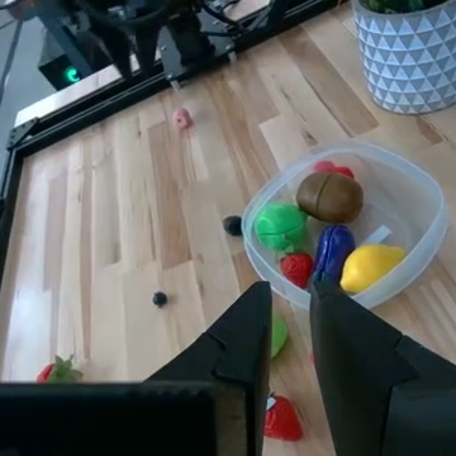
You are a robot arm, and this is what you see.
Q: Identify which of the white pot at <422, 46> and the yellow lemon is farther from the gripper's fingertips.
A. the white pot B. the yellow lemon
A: A
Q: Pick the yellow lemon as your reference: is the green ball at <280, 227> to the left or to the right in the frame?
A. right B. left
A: B
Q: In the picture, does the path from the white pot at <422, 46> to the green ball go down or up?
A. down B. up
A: A
